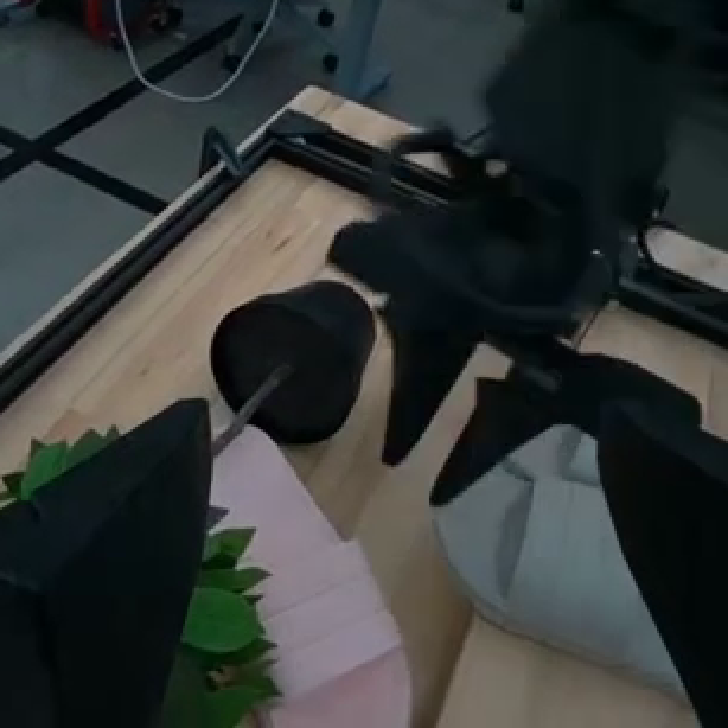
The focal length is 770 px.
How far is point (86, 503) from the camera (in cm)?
7.3
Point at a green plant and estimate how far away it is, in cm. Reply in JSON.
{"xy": [216, 648], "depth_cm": 33.4}
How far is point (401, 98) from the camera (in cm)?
289.2
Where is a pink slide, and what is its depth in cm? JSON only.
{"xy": [330, 629], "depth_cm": 46.1}
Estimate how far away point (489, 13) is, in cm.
369.5
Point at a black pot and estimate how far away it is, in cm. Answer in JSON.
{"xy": [304, 328], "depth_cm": 56.4}
